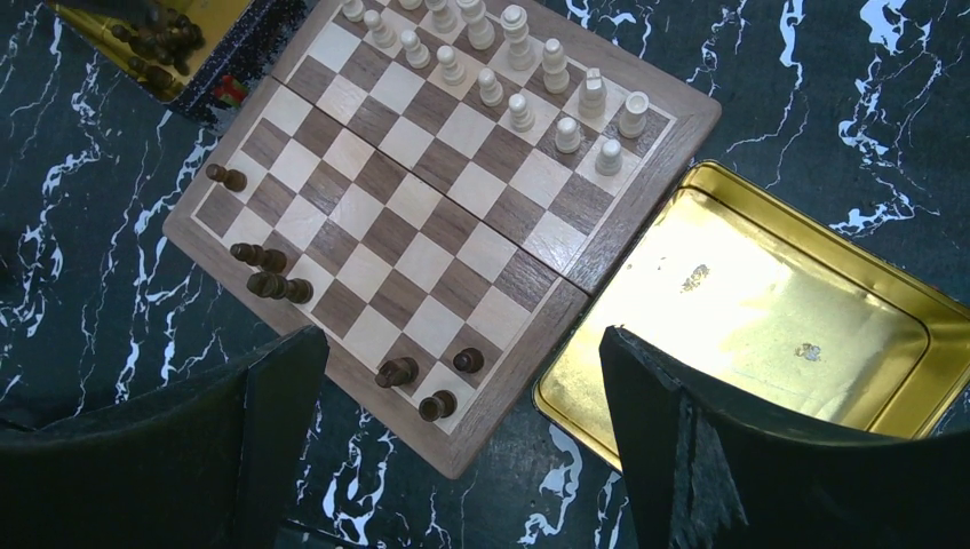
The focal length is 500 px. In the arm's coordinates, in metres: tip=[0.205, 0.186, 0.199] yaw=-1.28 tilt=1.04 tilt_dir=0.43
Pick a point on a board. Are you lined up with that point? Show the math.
Board: at (571, 212)
Going straight down, the gripper lands at: (530, 347)
Error right in the image ≈ 0.027 m
Error up in the image ≈ 0.084 m
Image right, in the arm's axes = (cos(yaw), sin(yaw)) = (cos(-1.28), sin(-1.28)) = (0.287, -0.958)
Image up, in the arm's axes = (-sin(yaw), cos(yaw)) = (0.958, 0.287)
Move = error right × image right + error up × image up = 0.027 × (0.287, -0.958) + 0.084 × (0.958, 0.287) = (0.088, -0.002) m
Target = tip + move = (0.205, 0.186) + (0.088, -0.002) = (0.293, 0.184) m
Distance to move = √(0.088² + (-0.002)²) = 0.088 m
Lined up (within 0.02 m)? 0.088 ≥ 0.02, so no
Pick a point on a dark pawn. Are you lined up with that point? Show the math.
Dark pawn: at (261, 257)
Going straight down, the gripper lands at: (530, 347)
Error right in the image ≈ -0.171 m
Error up in the image ≈ 0.059 m
Image right, in the arm's axes = (cos(yaw), sin(yaw)) = (cos(-1.28), sin(-1.28)) = (0.287, -0.958)
Image up, in the arm's axes = (-sin(yaw), cos(yaw)) = (0.958, 0.287)
Move = error right × image right + error up × image up = -0.171 × (0.287, -0.958) + 0.059 × (0.958, 0.287) = (0.007, 0.181) m
Target = tip + move = (0.205, 0.186) + (0.007, 0.181) = (0.212, 0.367) m
Distance to move = √(0.007² + 0.181²) = 0.181 m
Lined up (within 0.02 m)? 0.181 ≥ 0.02, so no
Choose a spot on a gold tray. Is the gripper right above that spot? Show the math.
Gold tray: at (742, 286)
Going straight down, the gripper lands at: (530, 347)
Error right in the image ≈ 0.130 m
Error up in the image ≈ 0.036 m
Image right, in the arm's axes = (cos(yaw), sin(yaw)) = (cos(-1.28), sin(-1.28)) = (0.287, -0.958)
Image up, in the arm's axes = (-sin(yaw), cos(yaw)) = (0.958, 0.287)
Move = error right × image right + error up × image up = 0.130 × (0.287, -0.958) + 0.036 × (0.958, 0.287) = (0.072, -0.114) m
Target = tip + move = (0.205, 0.186) + (0.072, -0.114) = (0.277, 0.072) m
Distance to move = √(0.072² + (-0.114)²) = 0.135 m
Lined up (within 0.02 m)? 0.135 ≥ 0.02, so no
